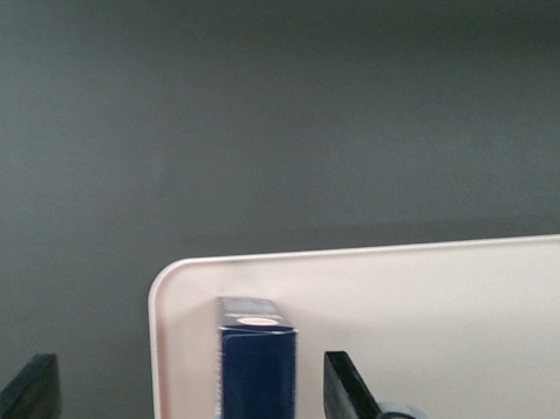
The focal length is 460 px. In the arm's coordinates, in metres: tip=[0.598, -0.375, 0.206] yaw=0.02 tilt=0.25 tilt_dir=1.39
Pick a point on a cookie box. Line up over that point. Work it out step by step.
Cookie box: at (255, 393)
Going straight down, the gripper lands at: (192, 293)
Offset right in the picture ~ 0.034 m
Offset up in the picture ~ -0.039 m
Picture right, in the arm's axes = (cos(yaw), sin(yaw)) = (cos(0.02), sin(0.02)) = (1.000, 0.020)
Picture up, in the arm's axes = (-sin(yaw), cos(yaw)) = (-0.020, 1.000)
Move = offset right * picture right + offset up * picture up = 0.034 * (1.000, 0.020) + (-0.039) * (-0.020, 1.000) = (0.035, -0.038) m
New position = tip + move = (0.598, -0.375) + (0.035, -0.038) = (0.633, -0.413) m
Length of the move = sqrt(0.035**2 + (-0.038)**2) = 0.052 m
Lined up before the move (within 0.02 m)? 0.052 >= 0.02, so no
